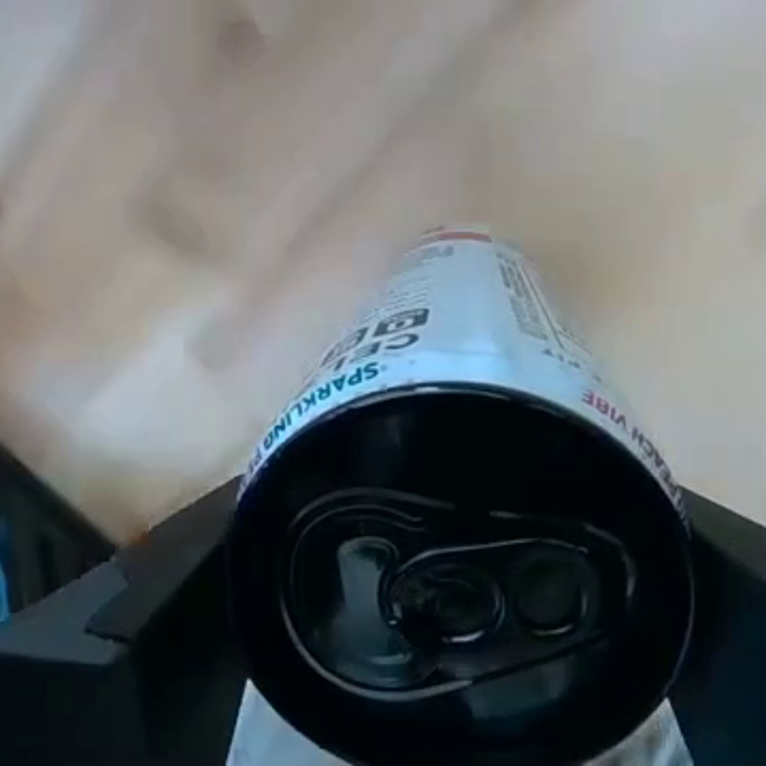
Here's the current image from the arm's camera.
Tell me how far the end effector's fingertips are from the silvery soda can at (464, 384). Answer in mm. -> About 43 mm from the silvery soda can at (464, 384).
